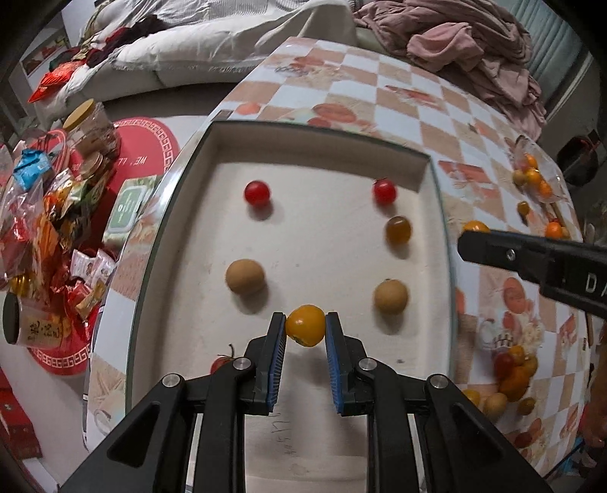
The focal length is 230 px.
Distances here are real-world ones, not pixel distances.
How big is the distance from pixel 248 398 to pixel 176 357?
105mm

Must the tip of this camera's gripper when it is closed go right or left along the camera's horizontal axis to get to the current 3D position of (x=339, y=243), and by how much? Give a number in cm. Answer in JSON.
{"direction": "right", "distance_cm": 2.6}

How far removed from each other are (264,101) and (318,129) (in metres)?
0.119

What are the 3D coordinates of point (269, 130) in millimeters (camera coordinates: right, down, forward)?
(-33, -115, 184)

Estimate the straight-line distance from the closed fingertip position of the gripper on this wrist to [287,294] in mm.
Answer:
34

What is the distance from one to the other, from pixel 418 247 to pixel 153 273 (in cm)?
20.6

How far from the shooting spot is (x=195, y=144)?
20.8 centimetres

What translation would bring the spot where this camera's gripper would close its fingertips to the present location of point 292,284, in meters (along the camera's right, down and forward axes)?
(-0.009, -0.017, 0.033)

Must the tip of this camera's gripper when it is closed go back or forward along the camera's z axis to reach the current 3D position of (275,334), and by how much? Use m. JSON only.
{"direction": "back", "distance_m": 0.032}

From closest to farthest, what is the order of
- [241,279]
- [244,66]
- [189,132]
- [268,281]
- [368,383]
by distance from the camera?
[368,383], [241,279], [268,281], [244,66], [189,132]

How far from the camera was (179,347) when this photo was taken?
141mm

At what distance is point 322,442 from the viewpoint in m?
0.126

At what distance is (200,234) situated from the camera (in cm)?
17.1

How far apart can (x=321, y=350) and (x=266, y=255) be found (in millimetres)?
78

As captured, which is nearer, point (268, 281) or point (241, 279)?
point (241, 279)

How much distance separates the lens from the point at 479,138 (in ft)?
0.884

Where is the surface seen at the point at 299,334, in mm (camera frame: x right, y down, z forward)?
(-3, 37, 111)

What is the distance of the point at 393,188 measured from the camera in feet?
0.598

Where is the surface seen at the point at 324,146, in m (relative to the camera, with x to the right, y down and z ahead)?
(0.017, -0.103, 0.197)

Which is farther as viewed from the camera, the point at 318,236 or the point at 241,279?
the point at 318,236

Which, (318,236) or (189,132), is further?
(189,132)

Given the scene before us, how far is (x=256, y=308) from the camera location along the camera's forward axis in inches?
6.11

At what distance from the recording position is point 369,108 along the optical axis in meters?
0.251

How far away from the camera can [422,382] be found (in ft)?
0.227

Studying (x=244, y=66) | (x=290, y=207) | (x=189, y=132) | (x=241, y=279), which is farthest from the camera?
(x=189, y=132)

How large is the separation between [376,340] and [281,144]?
184 mm

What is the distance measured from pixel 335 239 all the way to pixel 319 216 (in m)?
0.023
